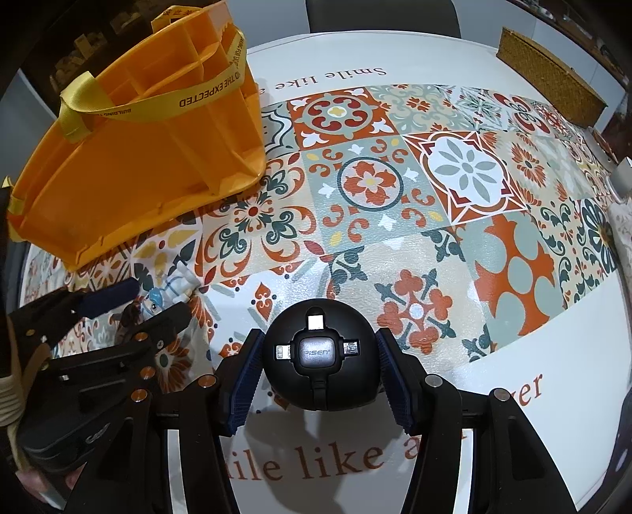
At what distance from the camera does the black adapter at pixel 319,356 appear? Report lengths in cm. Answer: About 9.7 centimetres.
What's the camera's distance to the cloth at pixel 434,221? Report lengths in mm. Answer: Depth: 157 millimetres.
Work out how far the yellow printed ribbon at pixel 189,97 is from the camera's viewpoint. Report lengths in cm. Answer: 9.1 centimetres or so.
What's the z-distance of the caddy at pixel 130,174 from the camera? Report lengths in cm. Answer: Maybe 12.8 centimetres.
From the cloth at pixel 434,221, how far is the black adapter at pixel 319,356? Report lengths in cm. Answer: About 12.3 centimetres, straight-line.
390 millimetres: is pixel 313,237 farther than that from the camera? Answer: no
